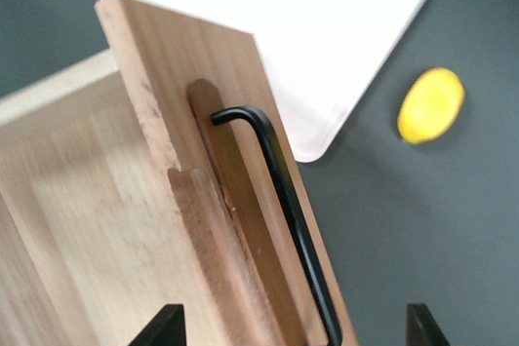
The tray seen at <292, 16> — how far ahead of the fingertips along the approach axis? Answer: 321 millimeters
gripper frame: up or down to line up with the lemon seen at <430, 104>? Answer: up
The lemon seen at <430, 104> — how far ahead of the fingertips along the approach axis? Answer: 245 millimeters
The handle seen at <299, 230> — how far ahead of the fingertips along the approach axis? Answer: 51 millimeters
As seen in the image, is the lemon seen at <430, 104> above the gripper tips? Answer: yes
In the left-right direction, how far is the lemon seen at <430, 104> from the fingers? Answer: right by 126 millimeters
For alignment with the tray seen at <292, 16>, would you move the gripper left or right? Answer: left
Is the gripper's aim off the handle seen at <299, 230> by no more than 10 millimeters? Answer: no
